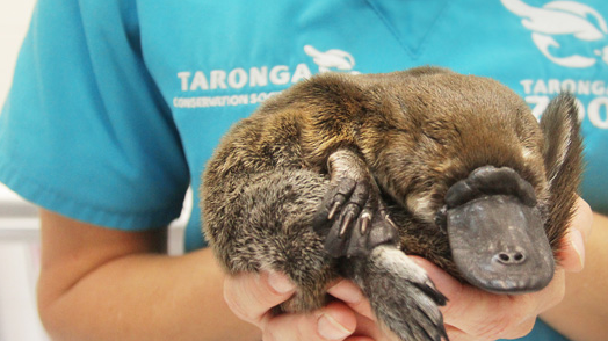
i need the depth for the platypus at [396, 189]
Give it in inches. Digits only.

15.4

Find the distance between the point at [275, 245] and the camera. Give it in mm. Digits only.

384

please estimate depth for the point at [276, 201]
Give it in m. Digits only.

0.382

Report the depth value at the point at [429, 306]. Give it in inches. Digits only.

13.8

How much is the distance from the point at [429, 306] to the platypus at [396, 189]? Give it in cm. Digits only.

6.8

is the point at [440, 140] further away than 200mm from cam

Yes.

